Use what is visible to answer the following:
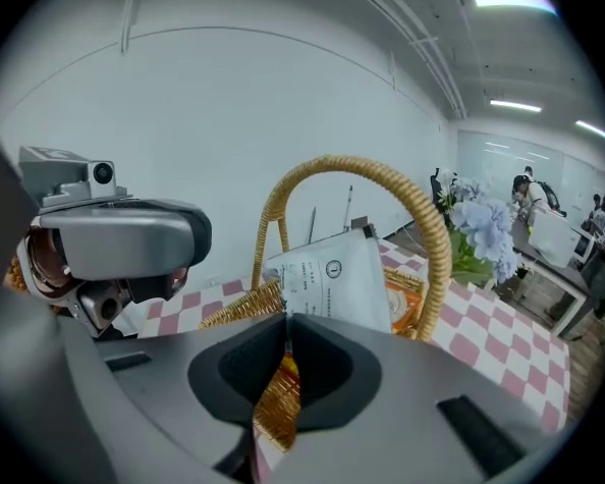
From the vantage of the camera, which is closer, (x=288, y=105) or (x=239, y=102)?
(x=239, y=102)

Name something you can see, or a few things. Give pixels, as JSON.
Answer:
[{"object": "hoop handle", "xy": [354, 166]}, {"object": "orange snack packet", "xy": [406, 307]}]

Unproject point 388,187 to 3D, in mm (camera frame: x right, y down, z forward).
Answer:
(45, -27, 72)

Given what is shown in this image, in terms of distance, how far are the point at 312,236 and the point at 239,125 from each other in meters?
1.013

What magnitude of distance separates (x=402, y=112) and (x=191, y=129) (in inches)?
90.83

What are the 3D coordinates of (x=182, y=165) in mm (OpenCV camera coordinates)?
(-660, -423, 650)

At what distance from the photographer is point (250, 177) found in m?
0.890

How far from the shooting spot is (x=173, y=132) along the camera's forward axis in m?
0.547

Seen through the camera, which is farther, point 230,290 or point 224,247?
point 224,247

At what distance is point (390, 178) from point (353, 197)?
59.58 inches

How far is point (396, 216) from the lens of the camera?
6.918ft

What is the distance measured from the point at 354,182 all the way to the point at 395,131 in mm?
969

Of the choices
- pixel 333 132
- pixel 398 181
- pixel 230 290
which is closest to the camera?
pixel 398 181

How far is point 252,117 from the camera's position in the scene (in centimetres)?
73.6

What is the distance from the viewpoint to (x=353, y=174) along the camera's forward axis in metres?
1.342

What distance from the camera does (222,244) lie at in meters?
0.960

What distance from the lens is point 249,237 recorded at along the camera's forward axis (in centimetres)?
104.9

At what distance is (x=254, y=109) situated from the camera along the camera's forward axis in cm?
71.9
